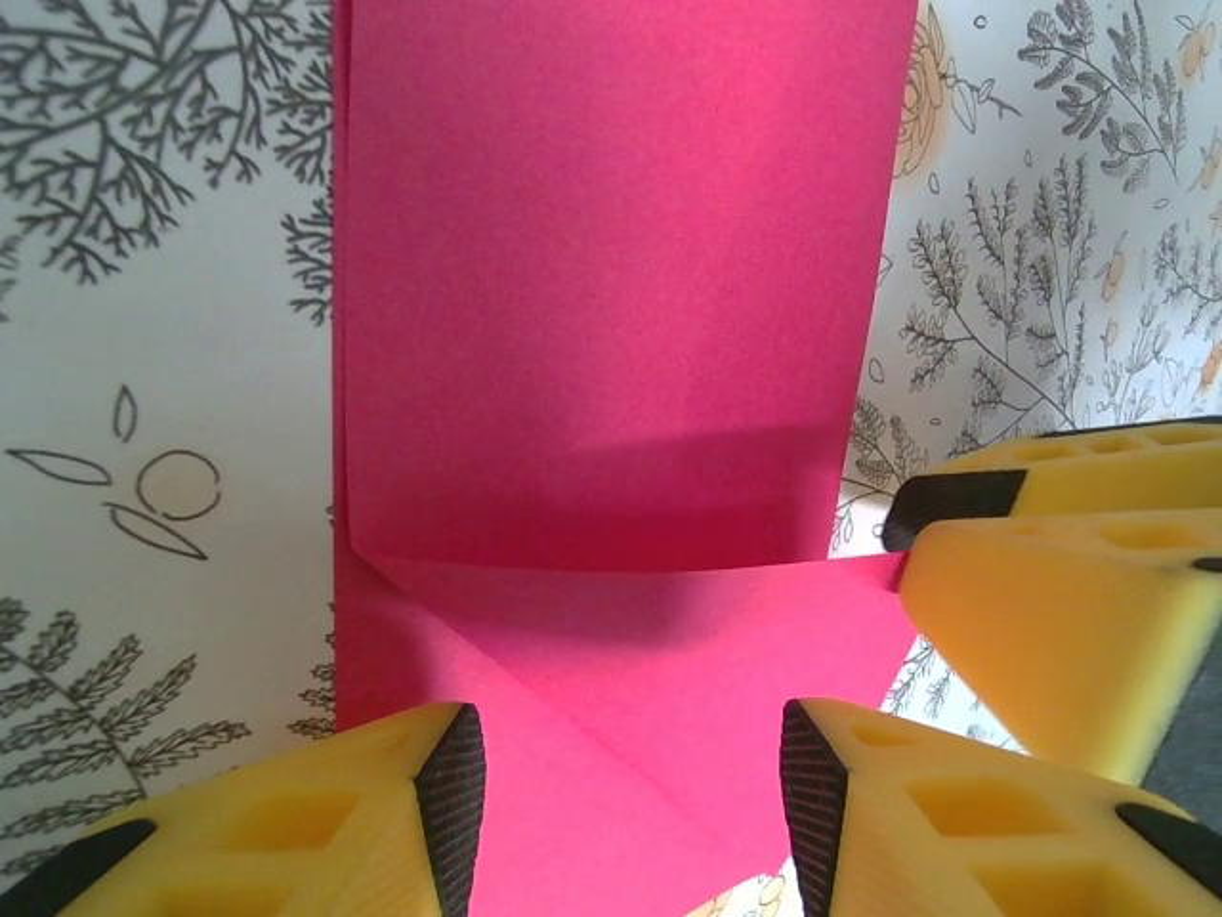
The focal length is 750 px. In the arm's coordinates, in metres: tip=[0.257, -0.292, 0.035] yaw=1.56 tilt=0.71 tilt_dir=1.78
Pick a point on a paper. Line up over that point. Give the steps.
Paper: pixel (608, 211)
Where the gripper would land: (543, 666)
Gap right in the image ≈ 0.013 m
Gap up in the image ≈ 0.062 m
Image right, in the arm's axes = (cos(yaw), sin(yaw)) = (cos(1.56), sin(1.56)) = (0.011, 1.000)
Image up, in the arm's axes = (-sin(yaw), cos(yaw)) = (-1.000, 0.011)
Move = gap right · image right + gap up · image up = 0.013 · (0.011, 1.000) + 0.062 · (-1.000, 0.011) = (-0.062, 0.014) m
Goal = tip + move = (0.257, -0.292) + (-0.062, 0.014) = (0.195, -0.278) m
Distance to move = √((-0.062)² + 0.014²) = 0.064 m
Lined up to begin with (within 0.02 m)? 0.064 ≥ 0.02, so no
